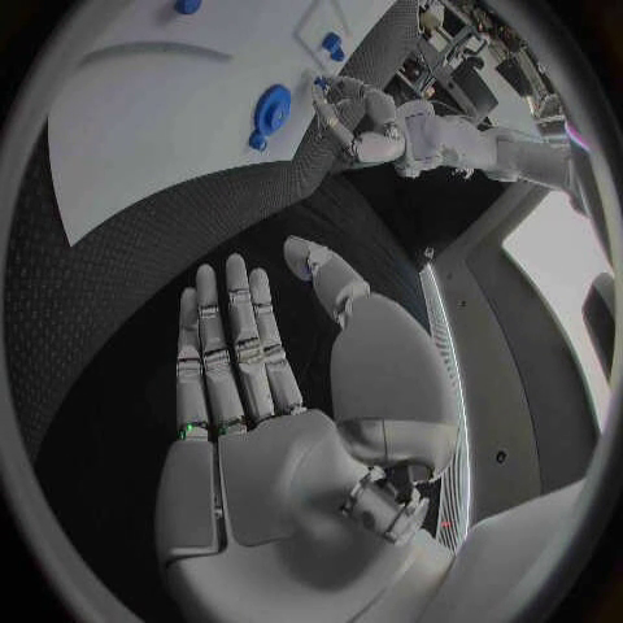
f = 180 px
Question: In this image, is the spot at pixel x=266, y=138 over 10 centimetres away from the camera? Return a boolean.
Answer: True

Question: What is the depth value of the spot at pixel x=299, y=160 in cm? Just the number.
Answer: 36.7

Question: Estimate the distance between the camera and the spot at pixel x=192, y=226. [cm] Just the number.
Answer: 20.6

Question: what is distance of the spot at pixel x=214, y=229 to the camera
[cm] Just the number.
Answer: 26.3

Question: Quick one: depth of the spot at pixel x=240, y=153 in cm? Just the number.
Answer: 19.2

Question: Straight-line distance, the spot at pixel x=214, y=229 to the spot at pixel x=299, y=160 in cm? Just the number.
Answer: 25.1

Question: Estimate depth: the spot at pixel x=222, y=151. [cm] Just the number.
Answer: 16.2

